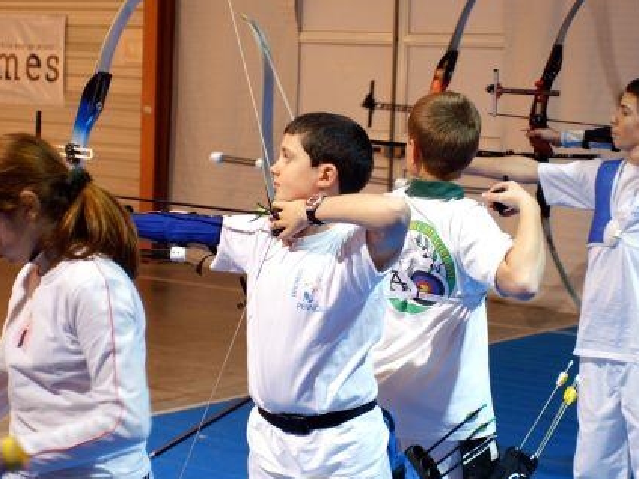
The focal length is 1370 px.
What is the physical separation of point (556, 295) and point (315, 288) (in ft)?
21.1

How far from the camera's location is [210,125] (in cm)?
1040

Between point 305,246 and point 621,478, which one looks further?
point 621,478

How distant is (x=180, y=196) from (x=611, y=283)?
7213 mm

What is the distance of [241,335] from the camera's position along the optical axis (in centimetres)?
775

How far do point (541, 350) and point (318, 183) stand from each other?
488cm

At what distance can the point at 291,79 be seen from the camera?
9.85 meters

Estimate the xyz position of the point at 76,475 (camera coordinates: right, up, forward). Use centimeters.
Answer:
(-37, -36, 211)

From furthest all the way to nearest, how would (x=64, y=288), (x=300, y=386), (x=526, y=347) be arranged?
(x=526, y=347)
(x=300, y=386)
(x=64, y=288)

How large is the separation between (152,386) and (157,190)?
178 inches

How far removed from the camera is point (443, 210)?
301 cm

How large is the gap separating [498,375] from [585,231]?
232 cm

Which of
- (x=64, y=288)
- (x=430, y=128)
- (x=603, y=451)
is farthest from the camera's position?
(x=603, y=451)

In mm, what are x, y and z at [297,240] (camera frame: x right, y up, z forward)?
(-42, -1, 2621)

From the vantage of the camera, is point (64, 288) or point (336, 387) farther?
point (336, 387)

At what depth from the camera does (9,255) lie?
2.12 m

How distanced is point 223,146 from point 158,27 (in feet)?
3.40

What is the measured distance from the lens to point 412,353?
10.1 ft

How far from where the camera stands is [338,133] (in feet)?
8.57

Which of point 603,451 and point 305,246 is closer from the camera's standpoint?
point 305,246

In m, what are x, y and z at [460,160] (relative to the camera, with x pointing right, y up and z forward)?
(0.31, 0.17, 3.02)

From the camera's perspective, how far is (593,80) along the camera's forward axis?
8.55 m

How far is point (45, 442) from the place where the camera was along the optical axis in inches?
77.8
